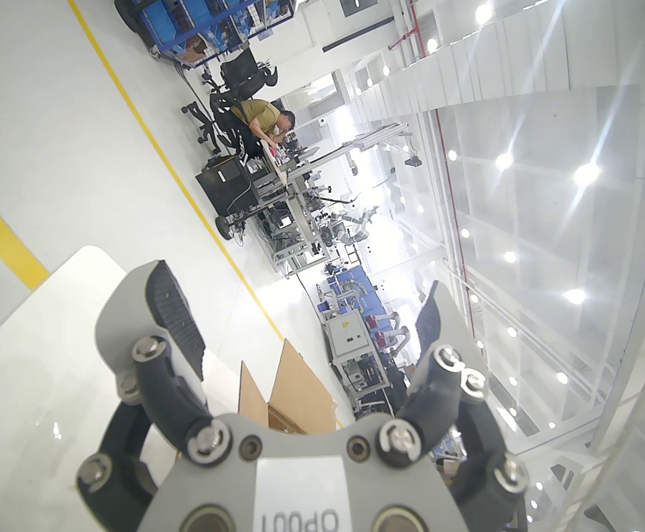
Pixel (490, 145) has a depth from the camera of 4.60 m.
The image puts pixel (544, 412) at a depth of 5.69 m.
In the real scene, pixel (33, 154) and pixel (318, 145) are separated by 6.43 m, point to point.
